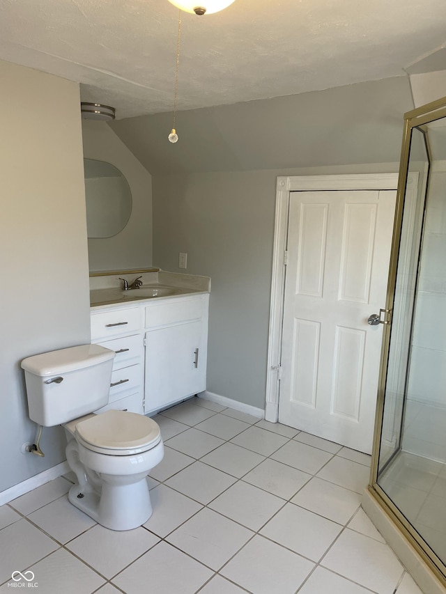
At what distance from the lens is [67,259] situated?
7.58ft

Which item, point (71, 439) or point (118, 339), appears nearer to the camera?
point (71, 439)

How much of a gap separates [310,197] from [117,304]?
4.55ft

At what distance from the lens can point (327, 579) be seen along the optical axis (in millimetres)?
1795

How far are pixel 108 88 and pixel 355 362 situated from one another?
2111 millimetres

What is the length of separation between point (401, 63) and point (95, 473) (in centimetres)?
228

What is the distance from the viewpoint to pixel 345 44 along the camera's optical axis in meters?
1.67

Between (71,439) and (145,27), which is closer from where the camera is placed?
(145,27)

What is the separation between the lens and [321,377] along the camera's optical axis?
9.57ft

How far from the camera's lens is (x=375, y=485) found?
7.32ft

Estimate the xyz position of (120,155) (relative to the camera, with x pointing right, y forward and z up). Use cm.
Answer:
(-77, 331, 106)

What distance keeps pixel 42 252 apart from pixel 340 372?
1902 mm

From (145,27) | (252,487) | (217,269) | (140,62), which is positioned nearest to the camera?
(145,27)

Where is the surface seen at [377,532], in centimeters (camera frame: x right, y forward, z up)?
(73, 209, -111)

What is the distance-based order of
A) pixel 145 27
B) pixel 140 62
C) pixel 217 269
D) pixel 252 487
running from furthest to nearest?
pixel 217 269, pixel 252 487, pixel 140 62, pixel 145 27

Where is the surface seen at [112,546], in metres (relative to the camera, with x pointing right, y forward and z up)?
(-0.48, 1.92, -1.09)

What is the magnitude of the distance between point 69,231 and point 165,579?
1.66m

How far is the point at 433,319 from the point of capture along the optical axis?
88.3 inches

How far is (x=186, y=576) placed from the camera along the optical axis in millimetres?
1777

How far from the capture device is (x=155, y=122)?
2.92 meters

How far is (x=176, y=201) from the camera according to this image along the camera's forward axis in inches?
136

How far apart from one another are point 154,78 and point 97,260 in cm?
152

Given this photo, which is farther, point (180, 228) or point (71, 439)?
point (180, 228)
